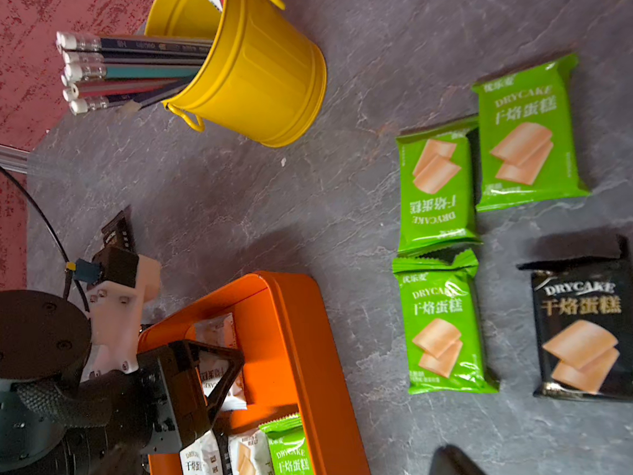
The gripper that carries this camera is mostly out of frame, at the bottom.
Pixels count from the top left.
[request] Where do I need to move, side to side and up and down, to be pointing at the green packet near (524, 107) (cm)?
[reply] right 13.6, up 6.5
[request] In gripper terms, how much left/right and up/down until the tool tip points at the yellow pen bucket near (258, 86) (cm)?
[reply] left 1.7, up 7.1
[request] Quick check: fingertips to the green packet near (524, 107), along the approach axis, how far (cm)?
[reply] 16.1
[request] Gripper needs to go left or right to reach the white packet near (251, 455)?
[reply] left
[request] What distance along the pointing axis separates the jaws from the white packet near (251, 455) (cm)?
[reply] 14.6
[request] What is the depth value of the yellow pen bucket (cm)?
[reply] 26.8
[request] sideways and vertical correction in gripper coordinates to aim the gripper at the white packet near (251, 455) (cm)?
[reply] left 2.5, down 18.7
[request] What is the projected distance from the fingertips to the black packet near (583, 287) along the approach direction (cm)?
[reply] 9.8
